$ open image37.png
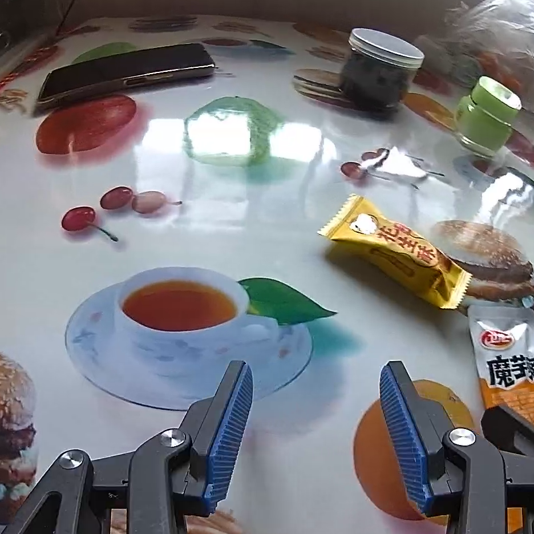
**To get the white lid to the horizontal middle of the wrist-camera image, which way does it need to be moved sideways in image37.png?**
left

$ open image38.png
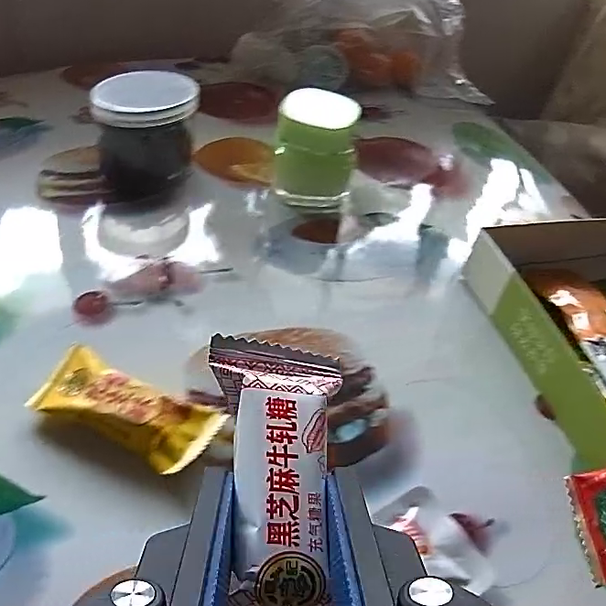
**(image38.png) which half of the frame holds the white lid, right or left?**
left

